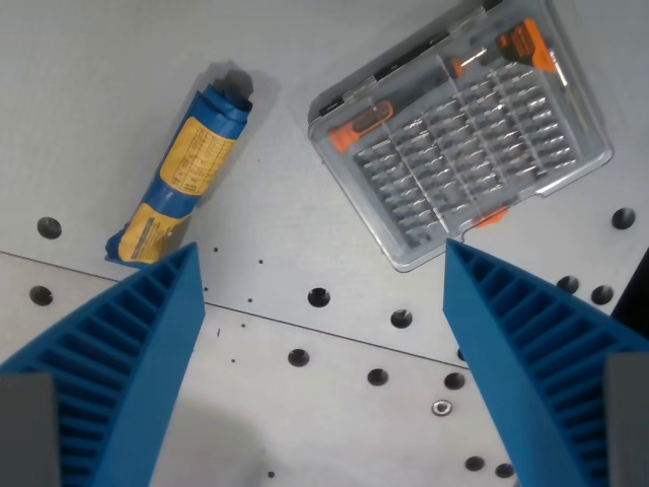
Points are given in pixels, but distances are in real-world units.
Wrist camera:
Euclidean the point at (337, 418)–the point at (125, 299) - 0.456 metres
lens-to-point at (365, 61) distance - 0.413 metres
range to the point at (125, 299) - 0.126 metres
measured depth of the point at (102, 106) - 0.427 metres
the point at (372, 397) distance to camera - 0.545 metres
